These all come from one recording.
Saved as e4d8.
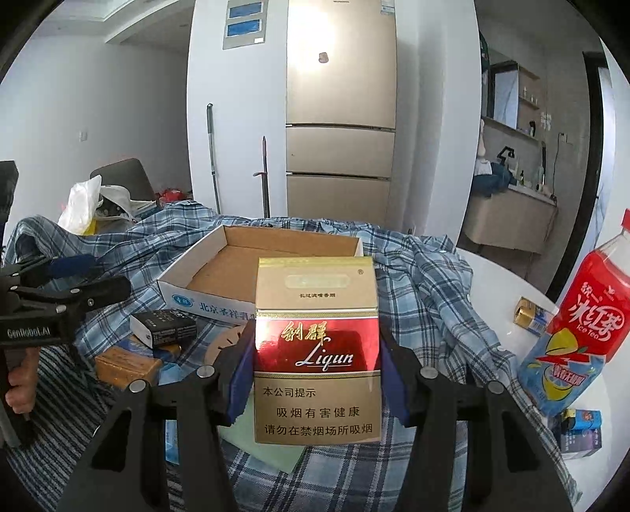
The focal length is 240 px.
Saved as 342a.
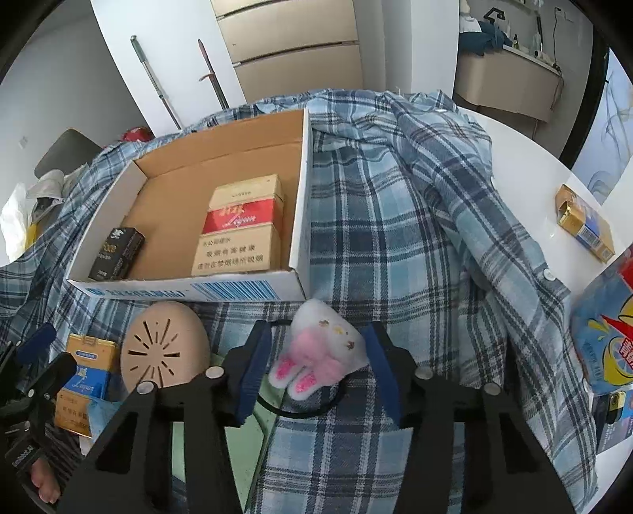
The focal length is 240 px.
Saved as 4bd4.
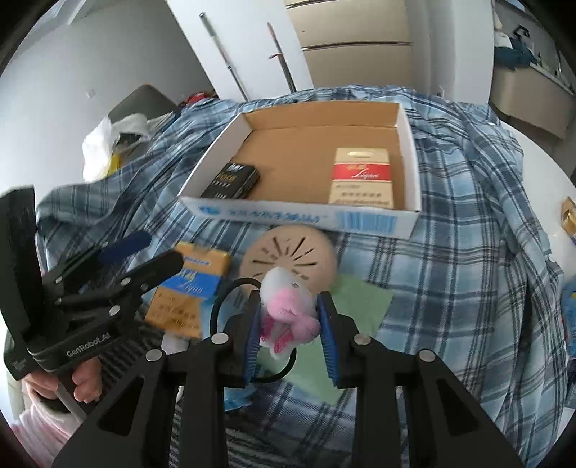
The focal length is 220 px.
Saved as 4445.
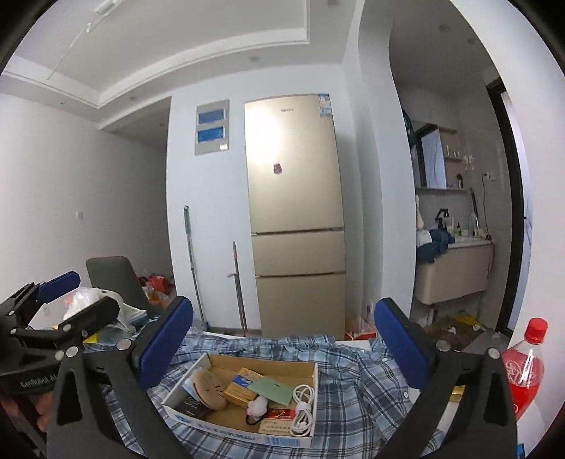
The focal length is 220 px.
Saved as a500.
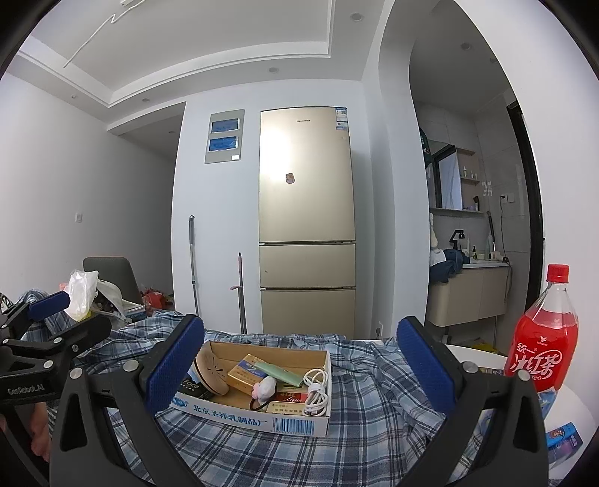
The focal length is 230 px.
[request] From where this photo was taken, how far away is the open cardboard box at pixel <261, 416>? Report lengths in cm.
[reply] 21.5 cm
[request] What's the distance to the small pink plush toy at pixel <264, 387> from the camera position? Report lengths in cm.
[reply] 26.4 cm
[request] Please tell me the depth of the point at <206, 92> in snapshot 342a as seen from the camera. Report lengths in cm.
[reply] 116.9 cm
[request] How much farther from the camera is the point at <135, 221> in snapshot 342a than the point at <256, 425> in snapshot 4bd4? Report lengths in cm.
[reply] 9.4 cm
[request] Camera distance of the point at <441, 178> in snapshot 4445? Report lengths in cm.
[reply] 152.3 cm
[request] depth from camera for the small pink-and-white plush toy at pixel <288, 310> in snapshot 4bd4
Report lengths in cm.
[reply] 9.6 cm
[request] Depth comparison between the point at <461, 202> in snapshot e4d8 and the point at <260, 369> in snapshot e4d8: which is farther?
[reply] The point at <461, 202> in snapshot e4d8
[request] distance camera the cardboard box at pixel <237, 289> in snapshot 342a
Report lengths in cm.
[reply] 13.3 cm
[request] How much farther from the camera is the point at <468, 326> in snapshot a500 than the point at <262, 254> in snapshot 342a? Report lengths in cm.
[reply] 150.5 cm
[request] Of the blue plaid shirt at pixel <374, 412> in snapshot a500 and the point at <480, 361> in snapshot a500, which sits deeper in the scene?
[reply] The point at <480, 361> in snapshot a500
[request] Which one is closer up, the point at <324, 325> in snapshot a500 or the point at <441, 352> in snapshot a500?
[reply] The point at <441, 352> in snapshot a500
